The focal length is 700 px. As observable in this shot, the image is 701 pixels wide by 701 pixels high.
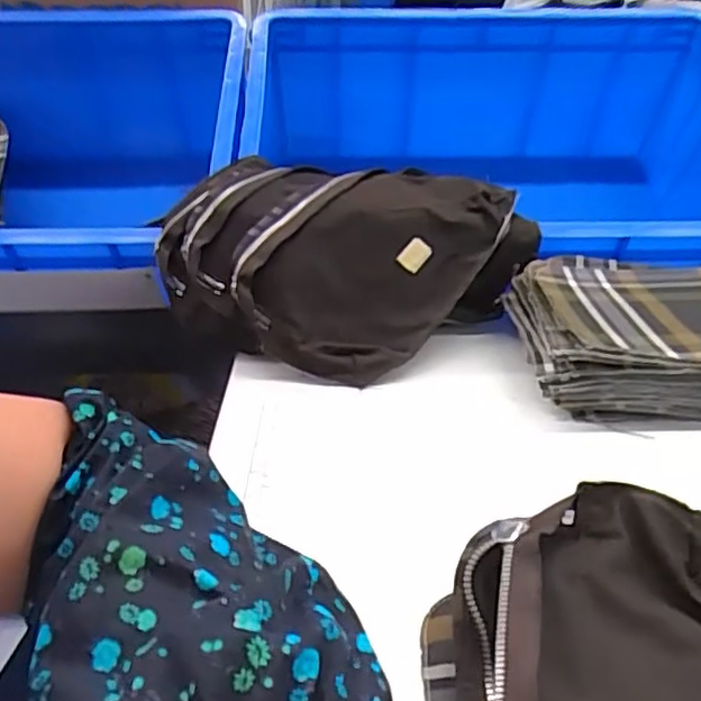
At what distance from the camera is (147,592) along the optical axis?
261 millimetres

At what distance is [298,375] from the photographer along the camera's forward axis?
0.527 m

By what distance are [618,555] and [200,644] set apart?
7.87 inches

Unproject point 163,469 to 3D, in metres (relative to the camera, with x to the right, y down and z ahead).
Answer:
(-0.081, 0.052, 0.306)

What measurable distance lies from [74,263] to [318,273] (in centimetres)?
22.3

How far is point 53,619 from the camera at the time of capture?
259 millimetres

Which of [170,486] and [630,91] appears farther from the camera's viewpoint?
[630,91]

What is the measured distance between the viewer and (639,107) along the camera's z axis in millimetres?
877

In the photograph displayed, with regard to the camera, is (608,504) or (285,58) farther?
(285,58)

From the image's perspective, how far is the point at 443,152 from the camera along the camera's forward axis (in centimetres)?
93.1

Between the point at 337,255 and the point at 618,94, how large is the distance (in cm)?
52.6

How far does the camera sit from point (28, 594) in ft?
0.970

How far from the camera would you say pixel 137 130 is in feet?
2.798

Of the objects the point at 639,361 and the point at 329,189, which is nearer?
the point at 639,361

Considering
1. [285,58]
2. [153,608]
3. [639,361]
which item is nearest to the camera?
[153,608]

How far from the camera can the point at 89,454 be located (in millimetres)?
311

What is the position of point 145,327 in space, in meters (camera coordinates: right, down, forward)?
(-0.190, -0.021, 0.652)

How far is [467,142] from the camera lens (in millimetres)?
923

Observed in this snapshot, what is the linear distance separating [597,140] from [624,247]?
374 mm

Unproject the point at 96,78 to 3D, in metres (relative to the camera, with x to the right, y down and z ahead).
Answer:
(-0.300, -0.322, 0.830)

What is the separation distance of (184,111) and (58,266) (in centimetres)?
30.5

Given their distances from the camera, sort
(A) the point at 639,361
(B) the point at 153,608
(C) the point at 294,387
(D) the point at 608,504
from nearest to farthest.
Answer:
(B) the point at 153,608
(D) the point at 608,504
(A) the point at 639,361
(C) the point at 294,387

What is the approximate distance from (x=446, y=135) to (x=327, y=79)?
174 millimetres
